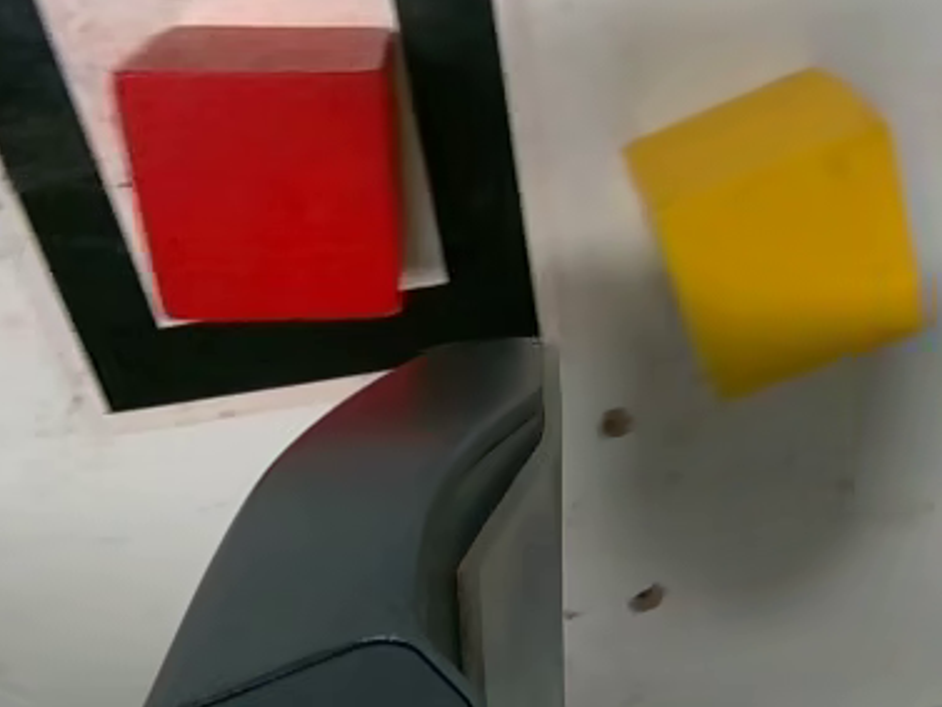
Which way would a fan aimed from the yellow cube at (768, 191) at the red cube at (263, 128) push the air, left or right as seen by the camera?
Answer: left
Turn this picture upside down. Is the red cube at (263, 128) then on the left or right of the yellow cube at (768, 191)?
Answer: right
